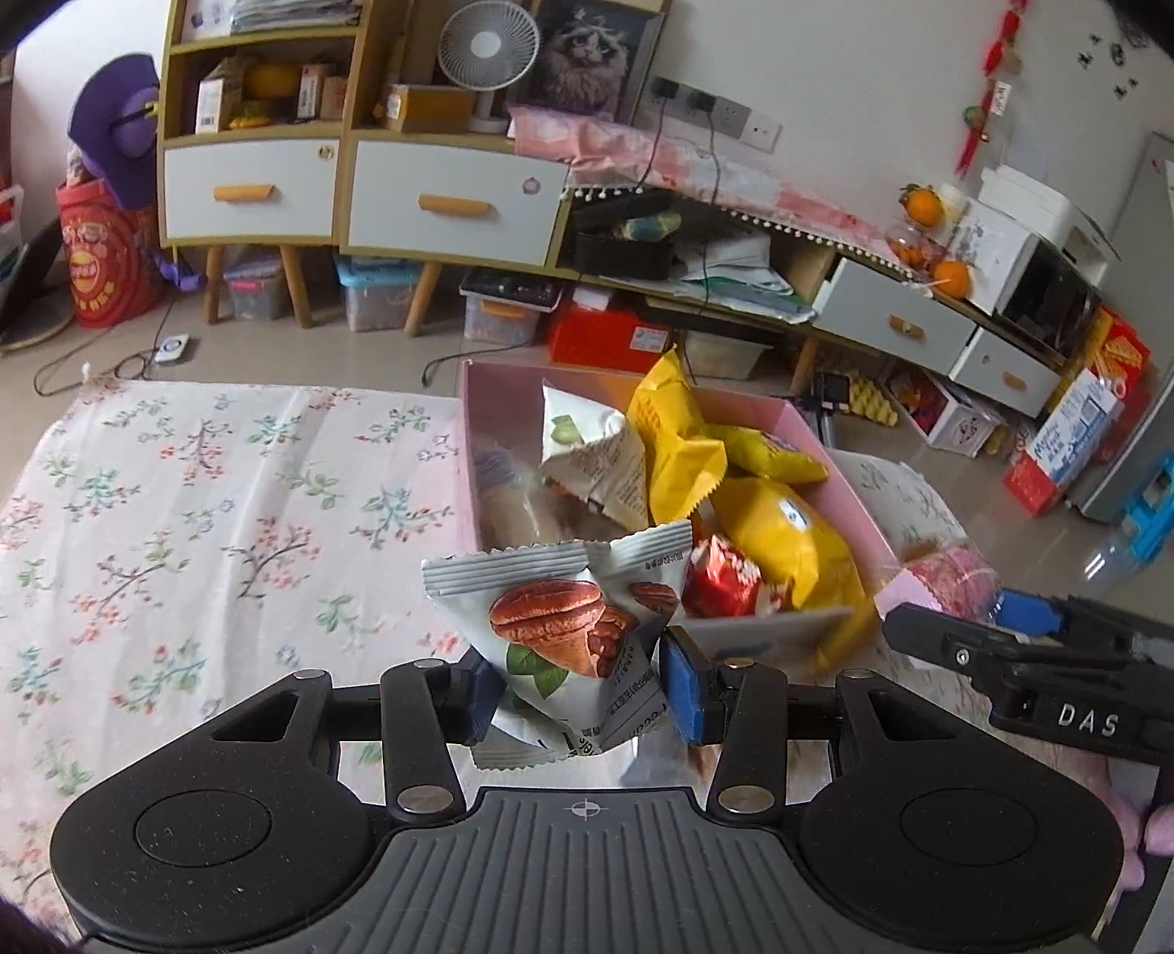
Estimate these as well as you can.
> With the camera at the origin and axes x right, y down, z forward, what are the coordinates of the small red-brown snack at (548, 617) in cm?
(-0.9, 2.5, 12.2)
